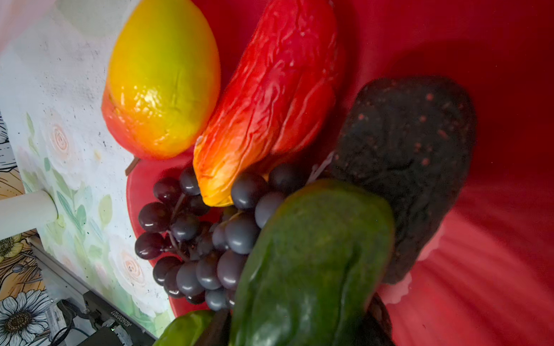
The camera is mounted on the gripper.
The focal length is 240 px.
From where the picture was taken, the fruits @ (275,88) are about 3.8 in away.
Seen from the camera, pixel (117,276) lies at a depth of 13.6 in.
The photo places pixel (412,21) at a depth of 3.6 in.
